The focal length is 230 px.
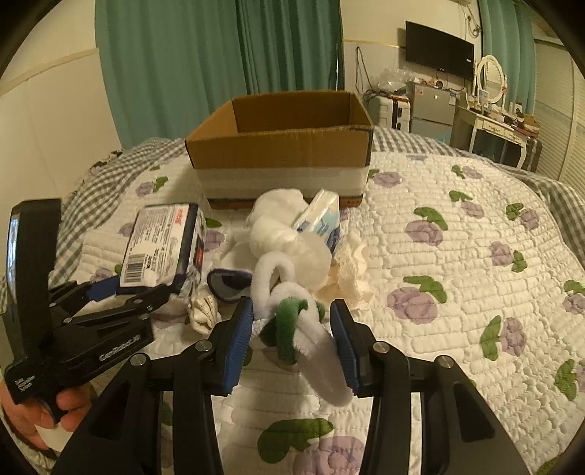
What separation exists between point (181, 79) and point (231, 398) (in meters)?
1.448

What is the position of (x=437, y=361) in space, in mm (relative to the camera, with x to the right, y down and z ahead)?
(55, 44, 64)

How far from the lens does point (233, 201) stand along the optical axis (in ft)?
0.949

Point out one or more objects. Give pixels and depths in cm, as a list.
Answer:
- small tissue packet [318, 219]: 18.3 cm
- open cardboard box [282, 143]: 21.8 cm

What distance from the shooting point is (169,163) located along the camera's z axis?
39.7 centimetres

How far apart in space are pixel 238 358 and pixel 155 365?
3.4cm

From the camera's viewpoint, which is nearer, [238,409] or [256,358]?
[238,409]

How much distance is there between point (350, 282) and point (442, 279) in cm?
12.0

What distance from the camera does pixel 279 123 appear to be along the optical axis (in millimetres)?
367

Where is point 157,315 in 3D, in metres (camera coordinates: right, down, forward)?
(-0.140, 0.074, 0.199)

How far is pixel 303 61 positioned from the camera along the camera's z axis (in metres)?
1.548

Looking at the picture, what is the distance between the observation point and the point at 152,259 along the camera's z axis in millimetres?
187

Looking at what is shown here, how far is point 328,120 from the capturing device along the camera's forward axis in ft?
1.165

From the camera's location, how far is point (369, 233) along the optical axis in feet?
0.816

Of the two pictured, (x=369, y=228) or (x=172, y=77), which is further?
(x=172, y=77)

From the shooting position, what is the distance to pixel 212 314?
0.515ft

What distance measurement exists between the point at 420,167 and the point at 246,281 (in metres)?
0.341

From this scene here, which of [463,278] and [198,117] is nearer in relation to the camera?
[463,278]
